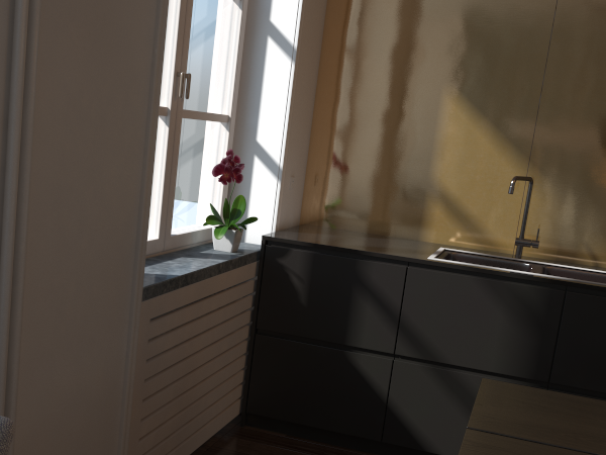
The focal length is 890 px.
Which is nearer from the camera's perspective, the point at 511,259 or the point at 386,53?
the point at 511,259

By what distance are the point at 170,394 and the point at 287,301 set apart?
3.00 feet

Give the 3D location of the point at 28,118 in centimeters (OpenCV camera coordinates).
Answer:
(-62, -25, 201)

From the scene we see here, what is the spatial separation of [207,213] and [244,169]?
1865 centimetres

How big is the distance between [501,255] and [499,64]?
2.91 ft

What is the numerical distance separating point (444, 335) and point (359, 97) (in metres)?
1.35

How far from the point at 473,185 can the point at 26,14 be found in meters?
2.83

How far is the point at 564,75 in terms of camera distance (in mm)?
4252

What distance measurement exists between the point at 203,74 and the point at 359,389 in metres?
14.9

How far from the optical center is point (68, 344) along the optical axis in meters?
2.38

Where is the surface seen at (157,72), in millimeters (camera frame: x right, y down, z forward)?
(-435, -460, 2678)

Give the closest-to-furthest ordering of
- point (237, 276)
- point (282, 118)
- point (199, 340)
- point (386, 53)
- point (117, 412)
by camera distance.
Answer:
1. point (117, 412)
2. point (199, 340)
3. point (237, 276)
4. point (282, 118)
5. point (386, 53)

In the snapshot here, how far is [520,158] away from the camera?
432 centimetres

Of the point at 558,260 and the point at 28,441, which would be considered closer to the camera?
the point at 28,441

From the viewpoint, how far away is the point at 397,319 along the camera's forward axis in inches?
150

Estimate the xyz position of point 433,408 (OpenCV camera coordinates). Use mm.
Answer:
(554, 770, 3795)

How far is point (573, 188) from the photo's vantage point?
427 centimetres

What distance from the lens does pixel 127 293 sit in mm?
2715

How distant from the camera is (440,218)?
175 inches

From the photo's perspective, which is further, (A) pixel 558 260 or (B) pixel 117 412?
(A) pixel 558 260

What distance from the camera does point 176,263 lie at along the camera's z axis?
3.36 meters

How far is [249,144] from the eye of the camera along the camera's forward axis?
4.16 meters

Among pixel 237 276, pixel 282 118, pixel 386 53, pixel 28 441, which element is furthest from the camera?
pixel 386 53
